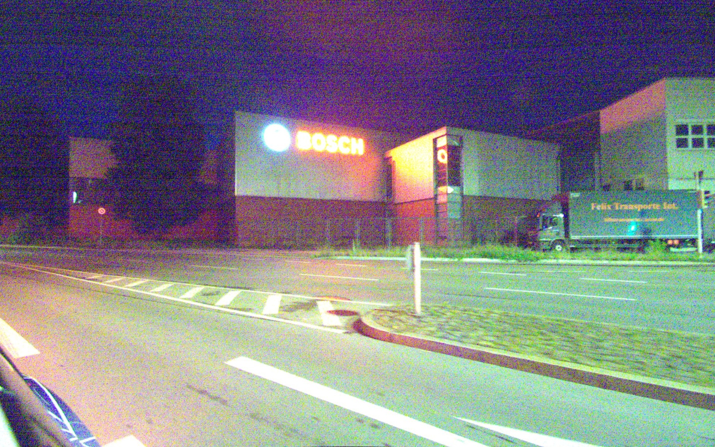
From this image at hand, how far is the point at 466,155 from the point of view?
30.7m

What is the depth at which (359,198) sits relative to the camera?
3755cm

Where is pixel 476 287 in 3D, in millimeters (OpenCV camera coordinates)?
(3110, 1582, 9260)

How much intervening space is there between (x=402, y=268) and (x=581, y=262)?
8.87m

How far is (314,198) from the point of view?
116 feet

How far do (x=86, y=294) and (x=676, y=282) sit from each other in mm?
15217

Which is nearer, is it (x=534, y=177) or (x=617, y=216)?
(x=617, y=216)

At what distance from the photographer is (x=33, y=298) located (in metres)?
8.37

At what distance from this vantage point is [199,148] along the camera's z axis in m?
38.0

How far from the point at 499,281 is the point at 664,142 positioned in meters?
23.9

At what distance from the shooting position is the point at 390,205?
125 feet

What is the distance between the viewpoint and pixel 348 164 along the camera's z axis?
3717 cm

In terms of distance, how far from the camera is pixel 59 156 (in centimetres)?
5022

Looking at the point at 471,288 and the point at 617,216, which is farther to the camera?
the point at 617,216

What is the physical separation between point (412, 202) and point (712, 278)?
24117mm

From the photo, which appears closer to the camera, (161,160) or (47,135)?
(161,160)

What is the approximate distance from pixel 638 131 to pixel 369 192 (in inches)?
879

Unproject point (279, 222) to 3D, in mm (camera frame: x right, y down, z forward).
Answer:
(-5874, -5, 29930)

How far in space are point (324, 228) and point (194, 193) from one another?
13.8 m

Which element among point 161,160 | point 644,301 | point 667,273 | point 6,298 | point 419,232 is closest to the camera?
point 644,301

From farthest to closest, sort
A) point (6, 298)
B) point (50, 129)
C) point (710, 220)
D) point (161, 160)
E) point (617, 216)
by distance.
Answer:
1. point (50, 129)
2. point (161, 160)
3. point (710, 220)
4. point (617, 216)
5. point (6, 298)

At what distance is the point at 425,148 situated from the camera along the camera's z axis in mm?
32277

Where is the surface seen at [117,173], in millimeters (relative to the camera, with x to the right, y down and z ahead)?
(-22351, -4500, 35416)
